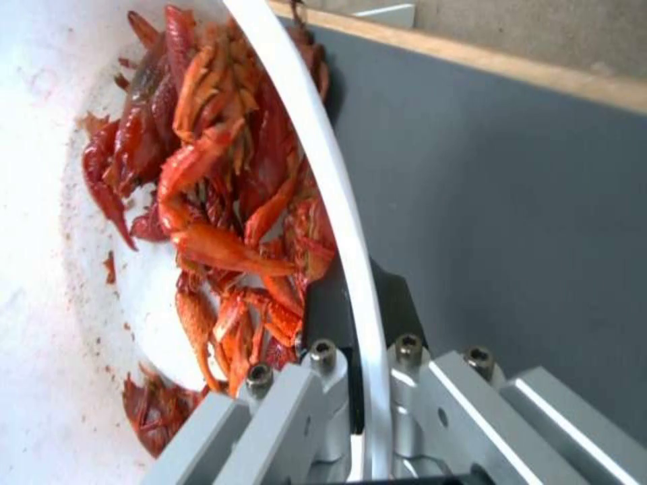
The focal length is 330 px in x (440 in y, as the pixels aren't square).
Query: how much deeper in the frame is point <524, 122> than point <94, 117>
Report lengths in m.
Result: 0.088
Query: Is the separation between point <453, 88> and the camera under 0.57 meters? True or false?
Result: true
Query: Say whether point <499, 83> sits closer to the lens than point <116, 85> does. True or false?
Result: false
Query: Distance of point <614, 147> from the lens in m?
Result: 0.225
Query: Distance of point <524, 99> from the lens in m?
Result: 0.259
